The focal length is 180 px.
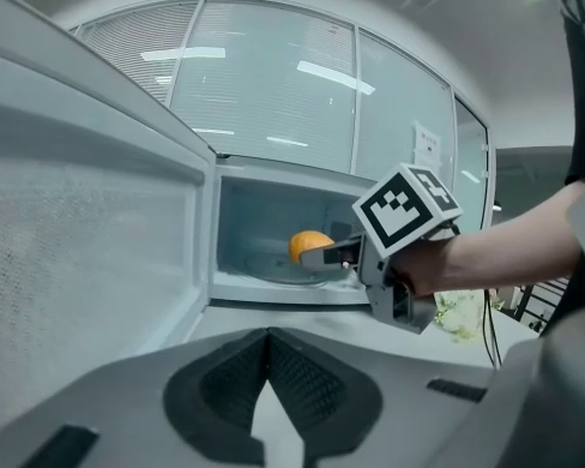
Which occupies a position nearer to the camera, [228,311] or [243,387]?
[243,387]

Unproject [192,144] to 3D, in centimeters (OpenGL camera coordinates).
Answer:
(-9.7, 9.1, -15.4)

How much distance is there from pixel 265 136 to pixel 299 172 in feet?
2.48

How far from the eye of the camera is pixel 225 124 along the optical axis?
0.82 metres

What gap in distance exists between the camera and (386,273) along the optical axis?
0.17 meters

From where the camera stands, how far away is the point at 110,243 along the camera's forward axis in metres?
0.08

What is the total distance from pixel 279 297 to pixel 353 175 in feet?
0.80

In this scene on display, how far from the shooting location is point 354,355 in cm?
6.8

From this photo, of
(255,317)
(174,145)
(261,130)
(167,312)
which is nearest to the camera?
(174,145)

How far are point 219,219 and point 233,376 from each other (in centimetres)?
27.4

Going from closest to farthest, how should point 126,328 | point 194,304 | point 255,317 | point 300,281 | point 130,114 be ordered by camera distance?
1. point 130,114
2. point 126,328
3. point 194,304
4. point 255,317
5. point 300,281

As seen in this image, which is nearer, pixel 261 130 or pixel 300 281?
pixel 300 281

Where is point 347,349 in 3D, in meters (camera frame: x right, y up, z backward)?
(0.026, -0.052, -0.073)

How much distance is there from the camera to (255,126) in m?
0.87

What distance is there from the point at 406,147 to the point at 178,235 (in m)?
1.48

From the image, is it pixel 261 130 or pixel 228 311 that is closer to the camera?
pixel 228 311

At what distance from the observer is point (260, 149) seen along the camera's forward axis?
0.90m

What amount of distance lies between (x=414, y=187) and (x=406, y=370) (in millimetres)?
145

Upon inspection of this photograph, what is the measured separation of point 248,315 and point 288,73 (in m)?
1.20

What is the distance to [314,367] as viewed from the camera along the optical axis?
0.06 meters

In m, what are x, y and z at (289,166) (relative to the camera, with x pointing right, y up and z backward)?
(-0.003, 0.105, -0.272)

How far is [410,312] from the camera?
0.577ft

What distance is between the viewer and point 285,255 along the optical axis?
0.51 metres
